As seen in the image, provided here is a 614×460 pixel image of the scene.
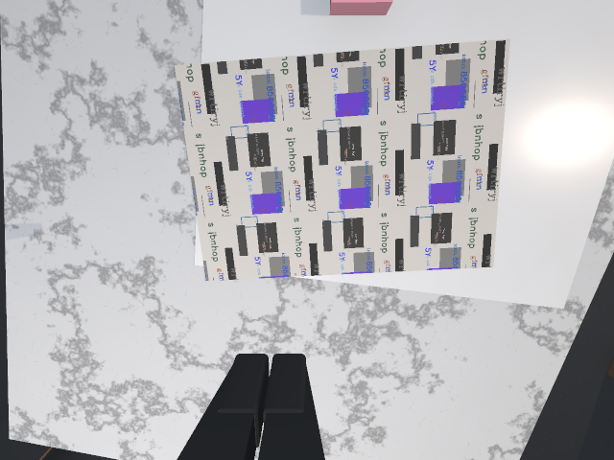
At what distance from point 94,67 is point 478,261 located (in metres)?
0.412

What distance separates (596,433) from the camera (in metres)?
1.277

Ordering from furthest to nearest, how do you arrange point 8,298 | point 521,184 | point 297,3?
point 8,298 > point 521,184 > point 297,3

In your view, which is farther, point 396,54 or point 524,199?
point 524,199

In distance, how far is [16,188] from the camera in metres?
0.336

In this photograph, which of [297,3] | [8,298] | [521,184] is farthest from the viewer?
[8,298]

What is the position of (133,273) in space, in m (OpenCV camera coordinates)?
(-0.184, 0.046, 0.354)

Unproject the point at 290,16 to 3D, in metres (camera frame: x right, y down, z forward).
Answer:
(-0.015, -0.186, 0.290)

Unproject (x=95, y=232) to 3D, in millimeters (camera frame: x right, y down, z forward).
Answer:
(-219, 2, 344)

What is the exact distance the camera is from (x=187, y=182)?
12.95 inches

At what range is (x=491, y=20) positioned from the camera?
0.286 metres

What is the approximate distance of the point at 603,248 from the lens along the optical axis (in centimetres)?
33.2

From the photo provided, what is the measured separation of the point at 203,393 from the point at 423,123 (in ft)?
1.237

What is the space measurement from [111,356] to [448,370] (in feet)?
1.249

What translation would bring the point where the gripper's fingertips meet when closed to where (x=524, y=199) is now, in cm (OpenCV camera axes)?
(21.9, -6.5, 23.7)

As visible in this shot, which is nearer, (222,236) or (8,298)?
(222,236)

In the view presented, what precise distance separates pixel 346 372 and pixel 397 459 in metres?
0.137

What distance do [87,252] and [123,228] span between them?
4.9 cm

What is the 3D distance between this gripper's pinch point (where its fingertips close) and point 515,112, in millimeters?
328

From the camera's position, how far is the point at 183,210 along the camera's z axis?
33.6 cm

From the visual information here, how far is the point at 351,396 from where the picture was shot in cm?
38.3

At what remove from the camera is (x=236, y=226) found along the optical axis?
0.336 metres

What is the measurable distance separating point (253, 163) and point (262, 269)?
10.9cm

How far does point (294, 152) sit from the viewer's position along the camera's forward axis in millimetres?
317

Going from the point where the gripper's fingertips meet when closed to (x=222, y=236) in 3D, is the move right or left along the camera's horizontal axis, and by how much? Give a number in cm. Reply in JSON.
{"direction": "left", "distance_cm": 7.7}

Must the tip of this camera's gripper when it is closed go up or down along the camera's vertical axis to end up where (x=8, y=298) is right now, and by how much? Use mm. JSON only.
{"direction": "down", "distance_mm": 40}
